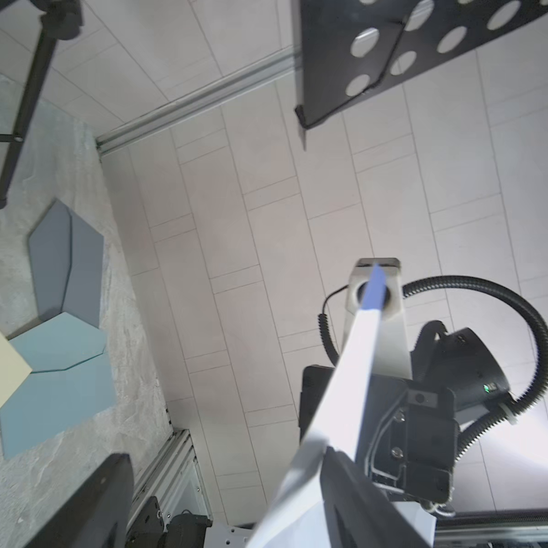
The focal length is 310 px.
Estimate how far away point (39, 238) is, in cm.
49.2
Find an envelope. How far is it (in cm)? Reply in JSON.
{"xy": [66, 391], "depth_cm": 47.8}
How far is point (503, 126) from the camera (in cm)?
59.8
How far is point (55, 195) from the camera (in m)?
0.553
